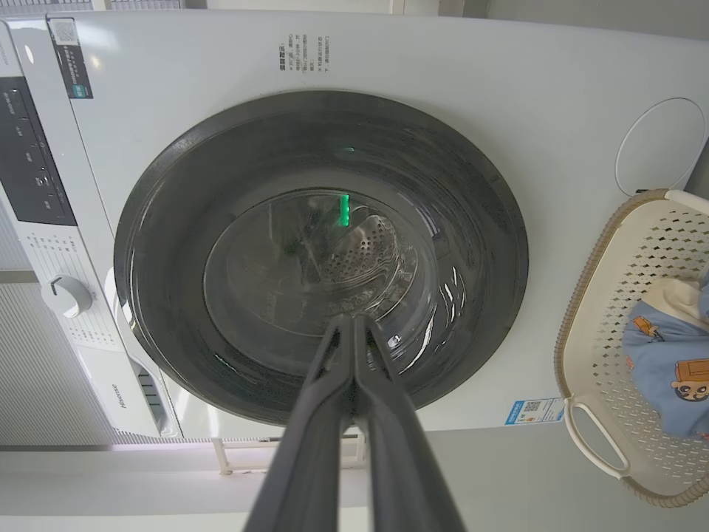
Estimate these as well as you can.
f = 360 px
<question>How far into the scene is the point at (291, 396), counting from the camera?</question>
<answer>20.8 in</answer>
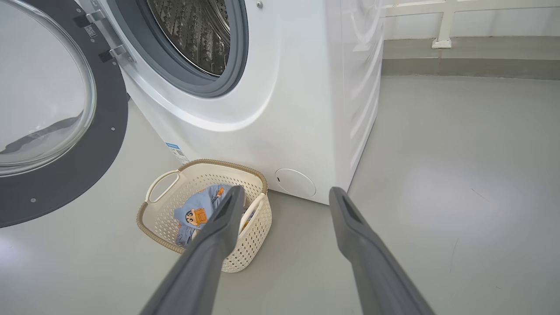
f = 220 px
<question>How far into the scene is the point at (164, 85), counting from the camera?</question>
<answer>19.9 in</answer>
